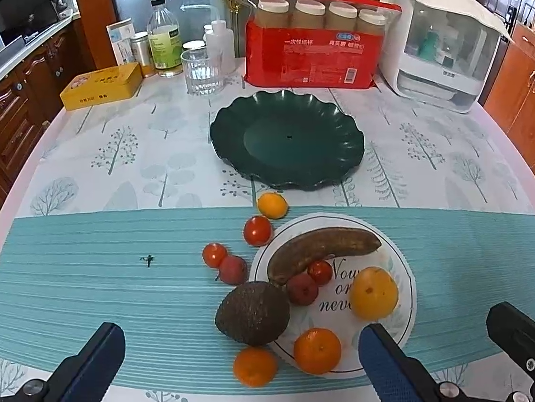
**Is the dark avocado or is the yellow tin the farther one from the camera?
(A) the yellow tin
(B) the dark avocado**
A

**Looking at this photo, what's the depth of the white lidded box?
(A) 690 millimeters
(B) 407 millimeters**
B

**Estimate the dark avocado's real width, not how big it looks in the image.
(A) 146 millimeters
(B) 65 millimeters
(C) 97 millimeters**
B

**Any idea how far the brown banana at (323,248) is from the dark avocado at (252,314)?
(A) 114 millimeters
(B) 208 millimeters
(C) 63 millimeters**
A

**Work out how far the empty dark green plate is from the camera's viewpoint.
(A) 943 millimeters
(B) 2033 millimeters
(C) 438 millimeters
(D) 203 millimeters**
C

